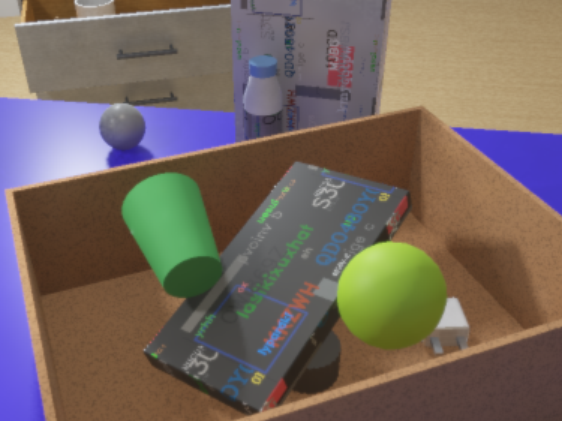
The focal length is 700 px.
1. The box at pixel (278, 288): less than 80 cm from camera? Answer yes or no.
Yes.
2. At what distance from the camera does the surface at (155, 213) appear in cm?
About 52.7 cm.
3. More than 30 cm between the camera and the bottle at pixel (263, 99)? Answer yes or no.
Yes.
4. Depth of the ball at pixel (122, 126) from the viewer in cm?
About 82.9 cm.
